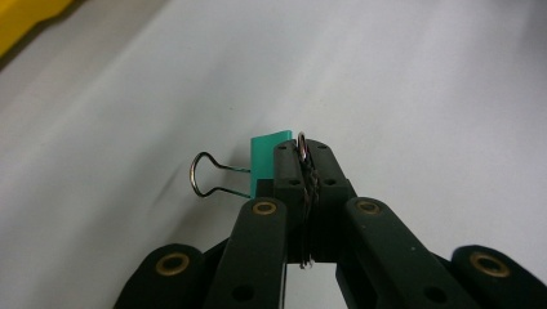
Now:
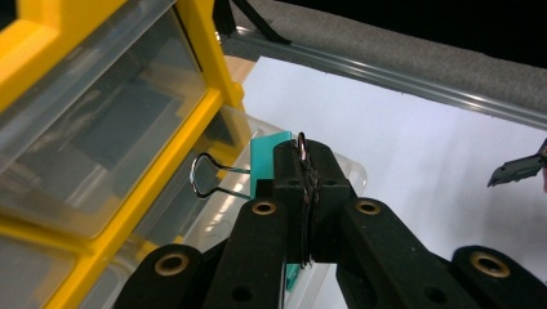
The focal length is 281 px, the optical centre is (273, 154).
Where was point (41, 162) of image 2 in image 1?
out of view
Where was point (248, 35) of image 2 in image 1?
out of view
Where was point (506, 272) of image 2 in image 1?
on the gripper
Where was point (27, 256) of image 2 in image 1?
out of view
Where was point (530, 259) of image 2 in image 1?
out of view
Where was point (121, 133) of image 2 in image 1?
out of view
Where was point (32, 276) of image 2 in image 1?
out of view
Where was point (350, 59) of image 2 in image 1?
out of view
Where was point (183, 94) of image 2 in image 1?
out of view
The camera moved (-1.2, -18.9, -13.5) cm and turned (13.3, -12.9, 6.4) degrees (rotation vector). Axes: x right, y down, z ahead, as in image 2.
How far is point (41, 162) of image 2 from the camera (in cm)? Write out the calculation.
Match in image 1: out of view, so can't triangulate
Depth ≈ 11.1 cm
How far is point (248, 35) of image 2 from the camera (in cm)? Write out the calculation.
Match in image 1: out of view, so can't triangulate
Depth ≈ 140.0 cm
